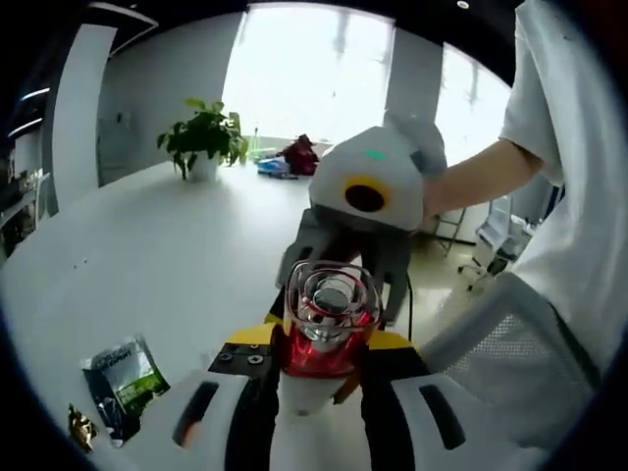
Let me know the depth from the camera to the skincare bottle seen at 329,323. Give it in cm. Close to 8.3 cm.
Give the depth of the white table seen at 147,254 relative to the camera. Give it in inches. Around 11.8 in.
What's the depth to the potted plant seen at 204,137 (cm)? Estimated at 63.7 cm.
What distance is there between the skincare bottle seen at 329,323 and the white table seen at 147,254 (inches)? Around 15.6 in.
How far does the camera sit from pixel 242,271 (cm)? It's roughly 32.4 cm from the lens.
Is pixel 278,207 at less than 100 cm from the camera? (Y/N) Y
